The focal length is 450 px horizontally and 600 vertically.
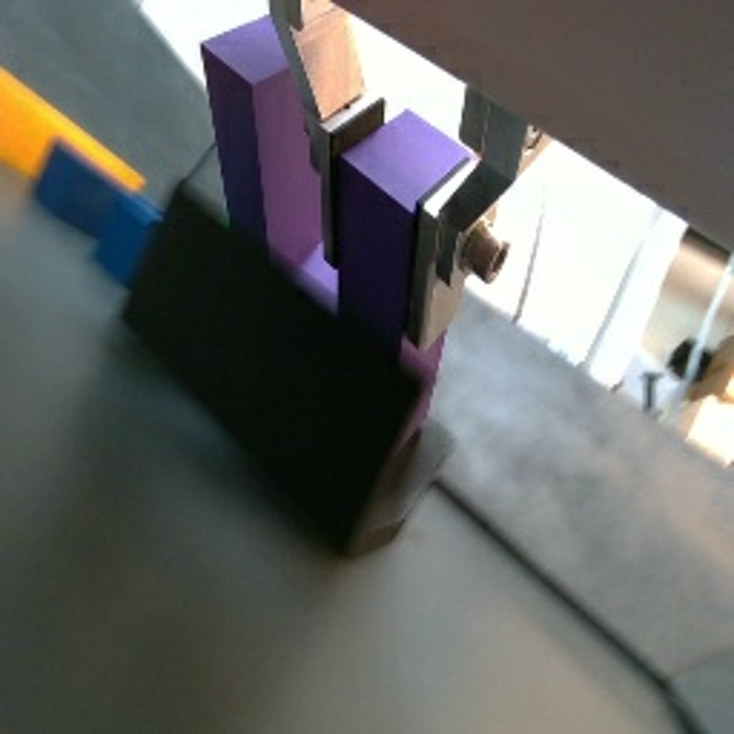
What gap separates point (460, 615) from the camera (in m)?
0.16

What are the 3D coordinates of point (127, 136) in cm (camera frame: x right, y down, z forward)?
(-24.4, -18.6, 47.1)

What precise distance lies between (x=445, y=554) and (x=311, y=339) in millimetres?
113

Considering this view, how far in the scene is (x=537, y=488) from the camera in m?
0.36

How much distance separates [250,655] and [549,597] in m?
0.27

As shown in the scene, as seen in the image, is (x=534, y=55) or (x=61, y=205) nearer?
(x=534, y=55)

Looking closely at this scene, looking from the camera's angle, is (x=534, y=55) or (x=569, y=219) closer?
(x=534, y=55)

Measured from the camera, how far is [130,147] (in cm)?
47.3

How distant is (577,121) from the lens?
68 mm

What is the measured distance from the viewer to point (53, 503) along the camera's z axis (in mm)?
74

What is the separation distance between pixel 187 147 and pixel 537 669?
1.877ft

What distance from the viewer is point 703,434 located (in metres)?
3.76

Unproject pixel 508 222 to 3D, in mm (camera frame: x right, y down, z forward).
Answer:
(195, -144, 579)

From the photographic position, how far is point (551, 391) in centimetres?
42.5

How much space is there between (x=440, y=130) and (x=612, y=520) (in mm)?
314

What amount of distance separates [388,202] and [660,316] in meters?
5.80

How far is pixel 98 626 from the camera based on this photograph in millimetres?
61

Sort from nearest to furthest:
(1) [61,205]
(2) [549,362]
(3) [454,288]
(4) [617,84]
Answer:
(4) [617,84] → (3) [454,288] → (1) [61,205] → (2) [549,362]

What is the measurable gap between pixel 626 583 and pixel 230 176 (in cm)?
33.4

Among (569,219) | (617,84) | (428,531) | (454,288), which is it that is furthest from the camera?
(569,219)

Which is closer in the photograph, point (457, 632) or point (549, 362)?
point (457, 632)

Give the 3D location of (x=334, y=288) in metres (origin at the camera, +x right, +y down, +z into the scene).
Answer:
(-0.010, -0.026, 0.193)

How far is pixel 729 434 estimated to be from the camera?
3.68 meters
